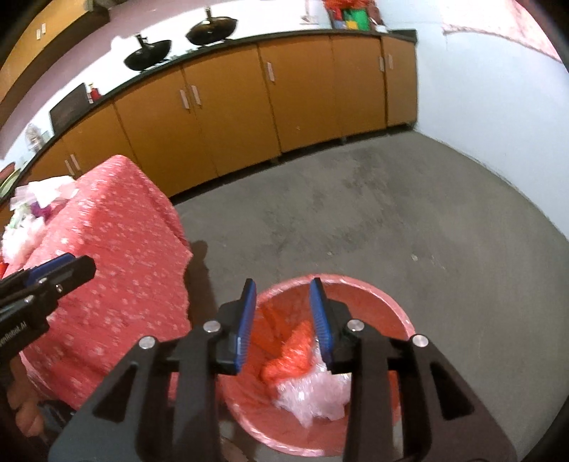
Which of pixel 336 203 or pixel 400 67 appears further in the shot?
pixel 400 67

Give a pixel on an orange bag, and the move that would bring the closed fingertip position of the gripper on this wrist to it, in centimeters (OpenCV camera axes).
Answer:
[295,356], offset (2.1, 18.7, 21.8)

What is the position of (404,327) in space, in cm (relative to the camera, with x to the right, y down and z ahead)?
(16.7, 13.1, 24.6)

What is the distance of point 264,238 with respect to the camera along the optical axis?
0.83 m

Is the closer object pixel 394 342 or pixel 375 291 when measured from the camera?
pixel 394 342

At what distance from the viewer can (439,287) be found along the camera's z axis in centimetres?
52.4

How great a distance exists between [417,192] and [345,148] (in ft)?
1.92

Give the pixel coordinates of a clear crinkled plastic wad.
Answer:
(312, 398)

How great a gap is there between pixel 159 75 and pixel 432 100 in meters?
1.72

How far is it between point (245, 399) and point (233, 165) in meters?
1.12

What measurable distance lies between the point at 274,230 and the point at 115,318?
68.3 centimetres

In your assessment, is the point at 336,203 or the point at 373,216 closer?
the point at 373,216

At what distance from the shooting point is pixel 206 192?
119.7 cm

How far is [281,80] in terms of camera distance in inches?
36.41

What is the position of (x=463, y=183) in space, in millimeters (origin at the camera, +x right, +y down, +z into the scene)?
(952, -258, 841)

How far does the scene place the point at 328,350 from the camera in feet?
0.23

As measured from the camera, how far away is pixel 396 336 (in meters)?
0.26

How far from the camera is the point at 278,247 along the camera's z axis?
78.4 centimetres

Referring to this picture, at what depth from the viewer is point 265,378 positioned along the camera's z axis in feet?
1.06
